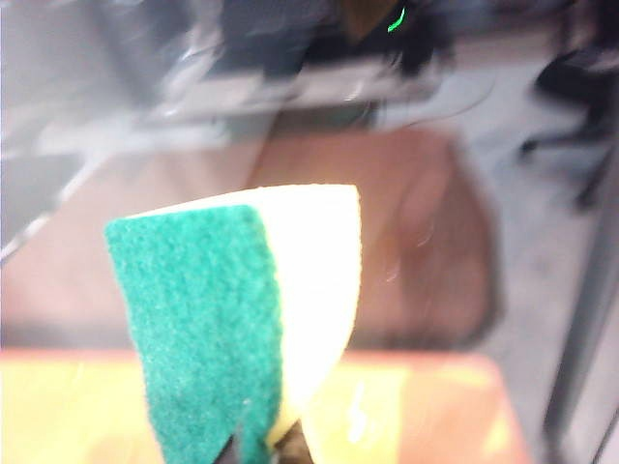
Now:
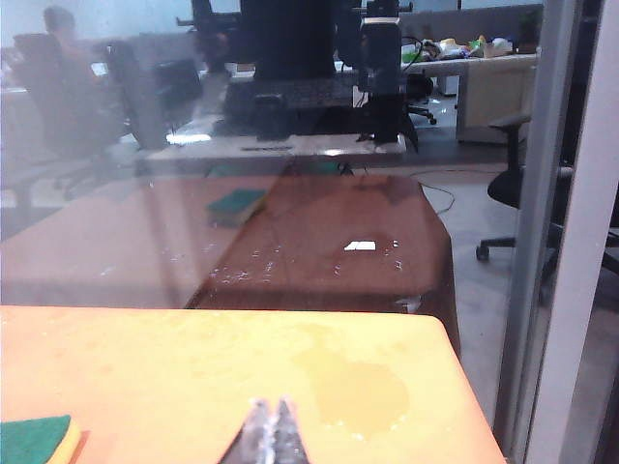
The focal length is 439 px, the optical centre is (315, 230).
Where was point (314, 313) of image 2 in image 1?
[344, 368]
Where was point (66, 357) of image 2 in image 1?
[90, 440]
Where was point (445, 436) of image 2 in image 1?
out of view
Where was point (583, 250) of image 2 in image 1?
out of view
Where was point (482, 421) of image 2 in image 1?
out of view
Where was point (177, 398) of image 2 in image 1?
out of view
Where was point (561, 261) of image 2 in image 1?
out of view
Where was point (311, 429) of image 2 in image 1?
out of view
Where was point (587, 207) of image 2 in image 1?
out of view
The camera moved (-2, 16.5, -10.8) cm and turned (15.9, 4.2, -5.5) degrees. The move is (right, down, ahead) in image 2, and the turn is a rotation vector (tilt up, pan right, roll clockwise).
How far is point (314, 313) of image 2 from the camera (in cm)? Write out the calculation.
In image 1: (344, 368)
Lens distortion: small
With the camera's turn undone = (344, 368) rotated by (-15.9, -4.2, 5.5) degrees = (292, 519)
Shift in y = 519 - 313 = 206 px
Pixels from centre = 519 - 230 = 289 px
Depth = (focal length · move down - pixels from centre · move ahead) / shift = (439 · 16.5 - 289 · (-10.8)) / 206 = (7243.5 - (-3121.2)) / 206 = 10364.7 / 206 = 50.3 cm
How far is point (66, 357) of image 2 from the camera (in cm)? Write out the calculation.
In image 1: (90, 440)
Lens distortion: small
With the camera's turn undone = (90, 440) rotated by (-15.9, -4.2, 5.5) degrees = (-35, 602)
Shift in y = 602 - 357 = 245 px
Pixels from centre = 602 - 230 = 372 px
Depth = (focal length · move down - pixels from centre · move ahead) / shift = (439 · 16.5 - 372 · (-10.8)) / 245 = (7243.5 - (-4017.6)) / 245 = 11261.1 / 245 = 46.0 cm
